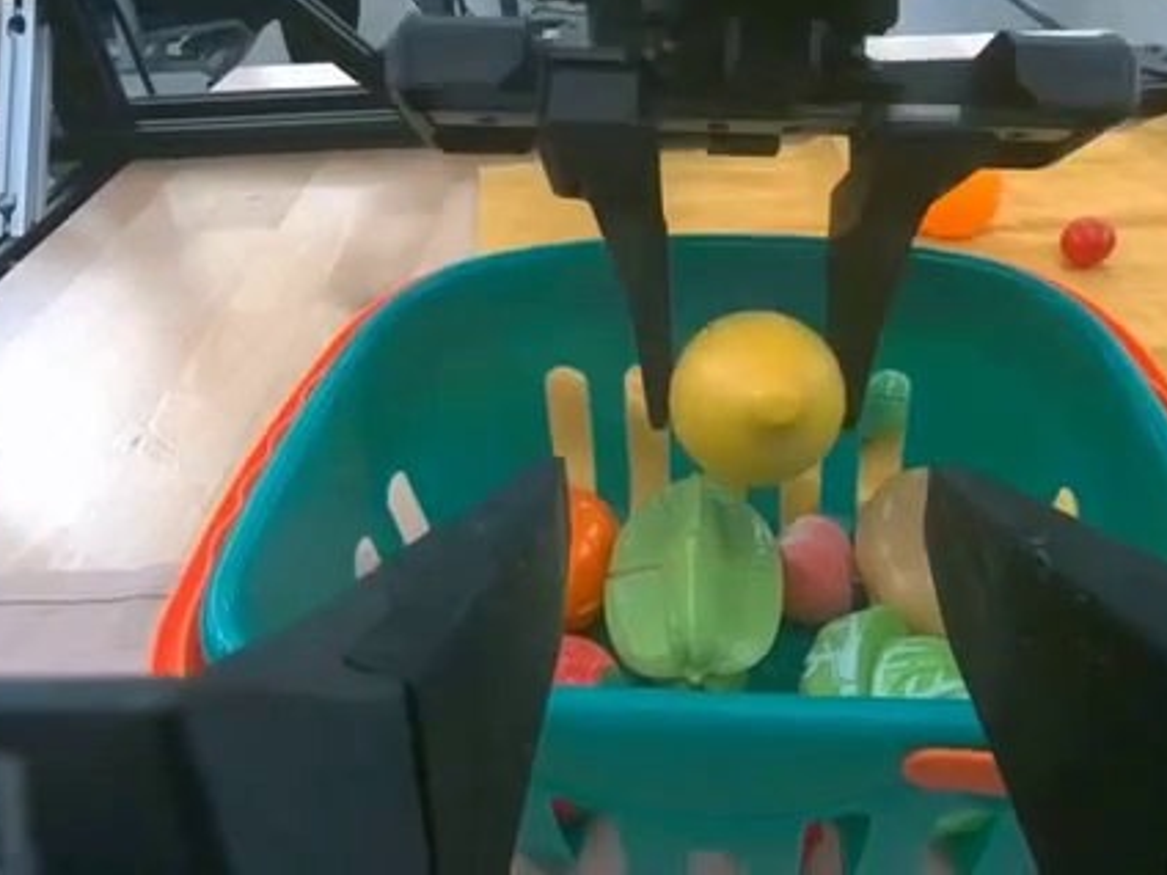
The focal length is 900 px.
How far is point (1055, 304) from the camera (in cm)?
25.9
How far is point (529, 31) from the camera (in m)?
0.217
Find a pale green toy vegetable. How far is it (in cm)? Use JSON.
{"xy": [697, 576], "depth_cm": 24.9}
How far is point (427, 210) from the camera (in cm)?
52.5
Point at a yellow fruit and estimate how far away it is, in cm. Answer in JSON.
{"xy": [758, 392], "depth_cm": 21.1}
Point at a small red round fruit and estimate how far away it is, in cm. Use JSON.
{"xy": [1088, 238], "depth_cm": 44.5}
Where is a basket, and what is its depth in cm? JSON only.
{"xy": [1058, 416], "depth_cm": 26.0}
